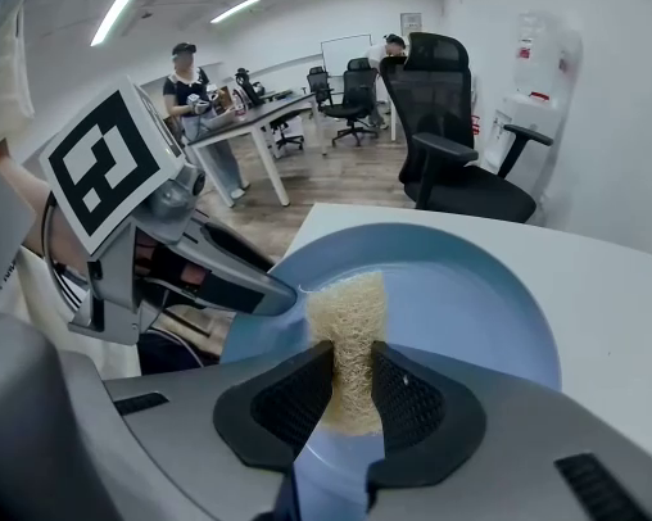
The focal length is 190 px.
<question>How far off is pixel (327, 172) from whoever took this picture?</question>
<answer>193.5 centimetres</answer>
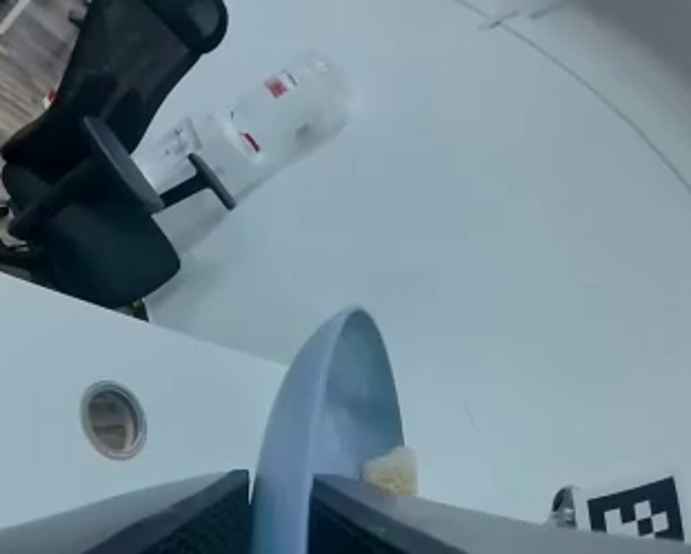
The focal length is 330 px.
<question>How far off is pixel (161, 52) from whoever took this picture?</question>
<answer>77.9 centimetres</answer>
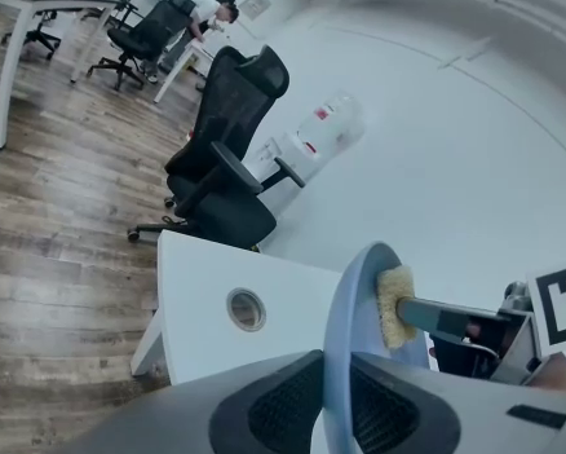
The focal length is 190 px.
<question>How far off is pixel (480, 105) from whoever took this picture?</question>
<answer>72.8 centimetres</answer>
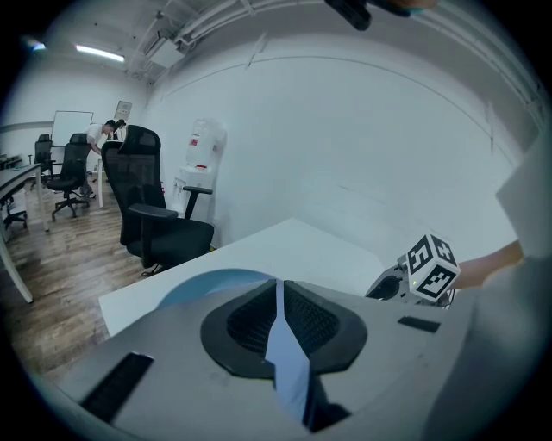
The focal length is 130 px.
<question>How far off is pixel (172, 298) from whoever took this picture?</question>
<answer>12.8 centimetres</answer>
